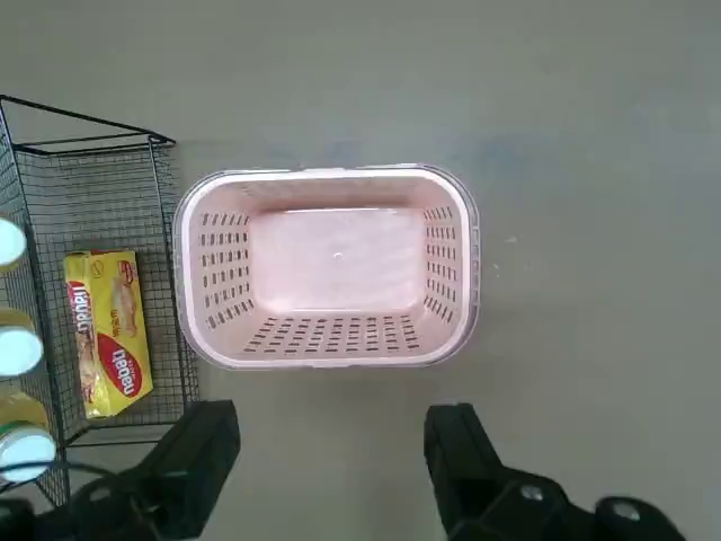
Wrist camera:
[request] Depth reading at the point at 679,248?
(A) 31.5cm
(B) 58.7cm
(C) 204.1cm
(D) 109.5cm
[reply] B
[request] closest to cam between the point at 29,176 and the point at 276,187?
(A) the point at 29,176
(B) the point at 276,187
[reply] B
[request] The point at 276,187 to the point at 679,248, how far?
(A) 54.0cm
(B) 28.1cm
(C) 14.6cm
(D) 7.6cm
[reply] A
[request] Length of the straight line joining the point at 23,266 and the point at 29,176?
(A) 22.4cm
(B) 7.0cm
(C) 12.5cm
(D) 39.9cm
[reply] C
